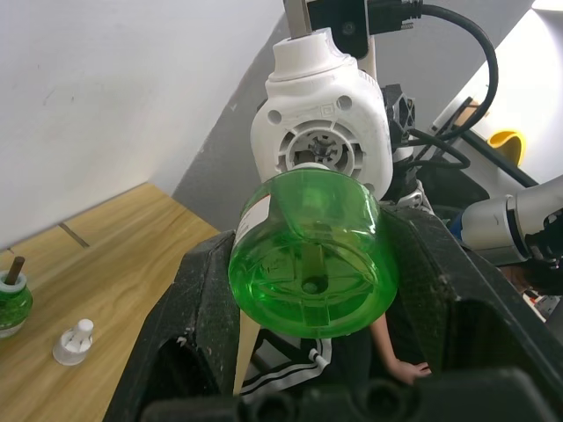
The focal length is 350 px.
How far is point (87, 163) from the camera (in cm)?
41.8
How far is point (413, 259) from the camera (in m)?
0.07
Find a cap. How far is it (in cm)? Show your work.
Pixel: (72, 340)
Edge pixels: (62, 364), (88, 319)
Size in pixels = √((88 − 62)² + (364 − 319)²) = 52 px
Real size ≈ 4.1 cm
Distance from the camera = focal length × real size / size in pixels = 350 × 4.1 / 52 = 27.6 cm
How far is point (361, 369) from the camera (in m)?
0.89
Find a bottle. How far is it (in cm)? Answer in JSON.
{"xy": [309, 264], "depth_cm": 8.6}
